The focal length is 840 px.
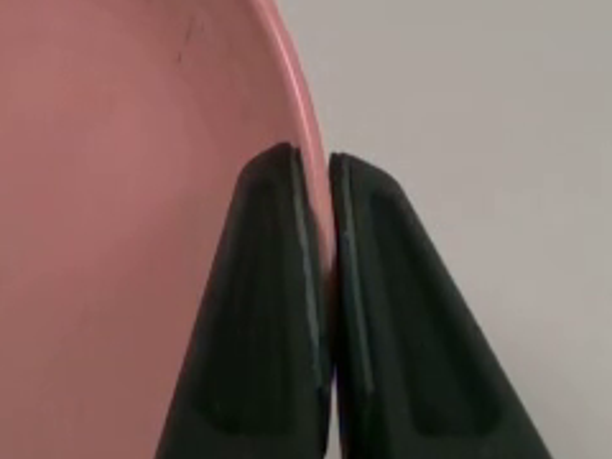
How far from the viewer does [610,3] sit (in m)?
0.53

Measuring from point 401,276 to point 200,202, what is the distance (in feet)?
0.18

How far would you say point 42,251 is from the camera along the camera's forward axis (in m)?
0.16

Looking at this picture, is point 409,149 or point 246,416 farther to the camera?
point 409,149

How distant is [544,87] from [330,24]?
0.13 m

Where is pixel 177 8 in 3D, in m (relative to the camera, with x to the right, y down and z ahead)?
(-0.023, -0.039, 0.145)

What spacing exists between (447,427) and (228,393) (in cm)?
2.2

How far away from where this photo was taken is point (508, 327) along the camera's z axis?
0.40 m

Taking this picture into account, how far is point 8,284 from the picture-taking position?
0.16m

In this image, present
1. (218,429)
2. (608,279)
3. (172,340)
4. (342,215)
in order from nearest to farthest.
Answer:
(218,429) → (342,215) → (172,340) → (608,279)

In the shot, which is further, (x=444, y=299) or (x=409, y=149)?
(x=409, y=149)

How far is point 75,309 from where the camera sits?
0.511 feet

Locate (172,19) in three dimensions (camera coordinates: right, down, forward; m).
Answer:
(-0.024, -0.038, 0.147)

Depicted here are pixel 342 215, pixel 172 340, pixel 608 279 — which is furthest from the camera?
pixel 608 279

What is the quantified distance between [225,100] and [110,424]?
61 millimetres

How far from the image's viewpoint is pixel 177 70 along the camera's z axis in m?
0.15

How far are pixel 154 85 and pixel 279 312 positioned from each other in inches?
2.84

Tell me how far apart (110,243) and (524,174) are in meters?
0.34

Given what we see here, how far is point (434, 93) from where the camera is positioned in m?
0.48

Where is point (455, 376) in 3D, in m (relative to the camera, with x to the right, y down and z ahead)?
(0.015, 0.015, 0.089)

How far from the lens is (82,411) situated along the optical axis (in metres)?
0.15

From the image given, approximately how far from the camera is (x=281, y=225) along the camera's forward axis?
104mm

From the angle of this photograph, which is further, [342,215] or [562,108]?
[562,108]
